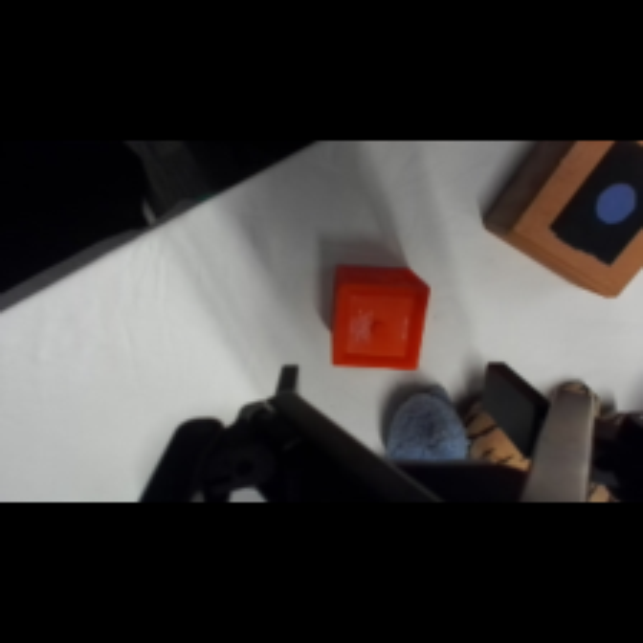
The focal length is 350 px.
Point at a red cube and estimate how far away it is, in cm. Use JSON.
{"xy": [380, 317], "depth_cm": 21.6}
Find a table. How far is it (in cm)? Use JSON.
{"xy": [173, 345], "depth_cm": 27.7}
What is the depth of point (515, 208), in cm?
21.7
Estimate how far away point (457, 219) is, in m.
0.243
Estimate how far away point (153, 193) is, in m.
1.192
